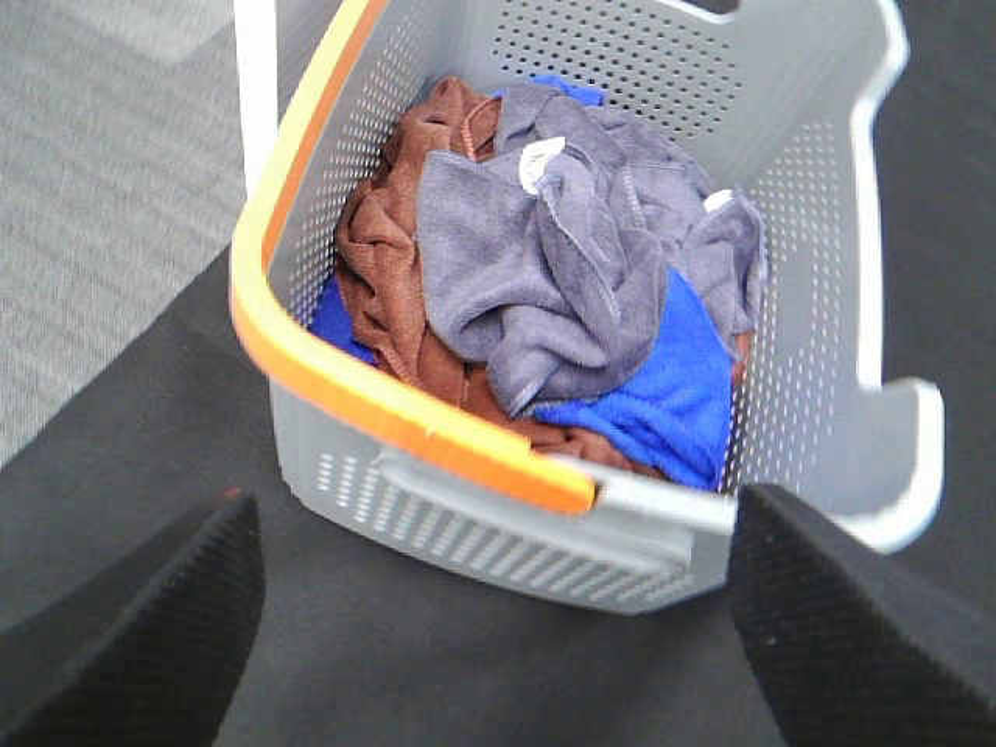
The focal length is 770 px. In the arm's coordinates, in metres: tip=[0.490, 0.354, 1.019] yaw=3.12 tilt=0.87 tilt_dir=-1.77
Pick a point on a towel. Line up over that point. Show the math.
Towel: at (545, 265)
Spot straight below the gripper: (354, 679)
Error right in the image ≈ 0.071 m
Error up in the image ≈ 0.187 m
Image right, in the arm's axes = (cos(yaw), sin(yaw)) = (cos(3.12), sin(3.12)) = (-1.000, 0.022)
Image up, in the arm's axes = (-sin(yaw), cos(yaw)) = (-0.022, -1.000)
Move = error right × image right + error up × image up = 0.071 × (-1.000, 0.022) + 0.187 × (-0.022, -1.000) = (-0.075, -0.185) m
Goal = tip + move = (0.490, 0.354) + (-0.075, -0.185) = (0.415, 0.169) m
Distance to move = √((-0.075)² + (-0.185)²) = 0.200 m
Lined up already (within 0.02 m)? 0.200 ≥ 0.02, so no
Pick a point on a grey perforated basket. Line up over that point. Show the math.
Grey perforated basket: at (469, 515)
Spot straight below the gripper: (354, 679)
Error right in the image ≈ 0.029 m
Error up in the image ≈ 0.050 m
Image right, in the arm's axes = (cos(yaw), sin(yaw)) = (cos(3.12), sin(3.12)) = (-1.000, 0.022)
Image up, in the arm's axes = (-sin(yaw), cos(yaw)) = (-0.022, -1.000)
Move = error right × image right + error up × image up = 0.029 × (-1.000, 0.022) + 0.050 × (-0.022, -1.000) = (-0.030, -0.049) m
Goal = tip + move = (0.490, 0.354) + (-0.030, -0.049) = (0.460, 0.305) m
Distance to move = √((-0.030)² + (-0.049)²) = 0.057 m
Lined up already (within 0.02 m)? 0.057 ≥ 0.02, so no
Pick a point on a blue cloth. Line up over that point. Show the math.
Blue cloth: at (669, 397)
Spot straight below the gripper: (354, 679)
Error right in the image ≈ 0.148 m
Error up in the image ≈ 0.135 m
Image right, in the arm's axes = (cos(yaw), sin(yaw)) = (cos(3.12), sin(3.12)) = (-1.000, 0.022)
Image up, in the arm's axes = (-sin(yaw), cos(yaw)) = (-0.022, -1.000)
Move = error right × image right + error up × image up = 0.148 × (-1.000, 0.022) + 0.135 × (-0.022, -1.000) = (-0.151, -0.132) m
Goal = tip + move = (0.490, 0.354) + (-0.151, -0.132) = (0.339, 0.222) m
Distance to move = √((-0.151)² + (-0.132)²) = 0.201 m
Lined up already (within 0.02 m)? 0.201 ≥ 0.02, so no
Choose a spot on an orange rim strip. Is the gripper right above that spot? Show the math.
Orange rim strip: at (360, 391)
Spot straight below the gripper: (354, 679)
Error right in the image ≈ -0.019 m
Error up in the image ≈ 0.068 m
Image right, in the arm's axes = (cos(yaw), sin(yaw)) = (cos(3.12), sin(3.12)) = (-1.000, 0.022)
Image up, in the arm's axes = (-sin(yaw), cos(yaw)) = (-0.022, -1.000)
Move = error right × image right + error up × image up = -0.019 × (-1.000, 0.022) + 0.068 × (-0.022, -1.000) = (0.018, -0.068) m
Goal = tip + move = (0.490, 0.354) + (0.018, -0.068) = (0.508, 0.286) m
Distance to move = √(0.018² + (-0.068)²) = 0.070 m
Lined up (within 0.02 m)? 0.070 ≥ 0.02, so no
